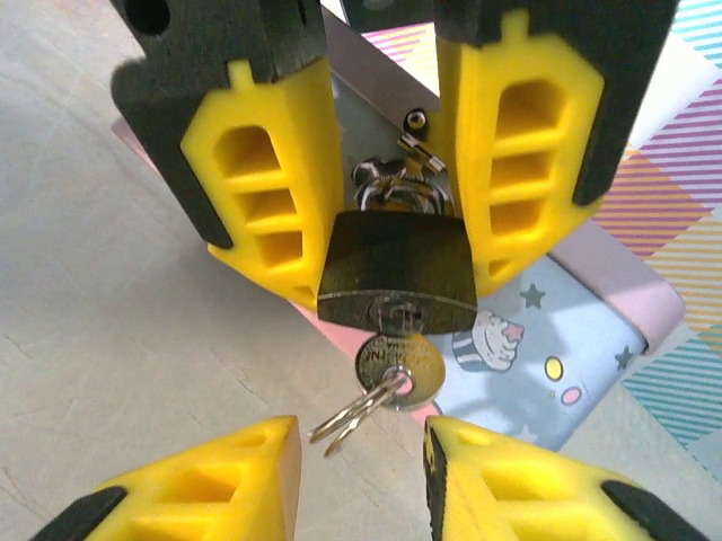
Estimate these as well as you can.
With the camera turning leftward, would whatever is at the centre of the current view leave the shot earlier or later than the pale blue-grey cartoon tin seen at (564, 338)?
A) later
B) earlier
A
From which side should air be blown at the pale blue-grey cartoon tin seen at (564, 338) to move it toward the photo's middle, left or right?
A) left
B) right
B
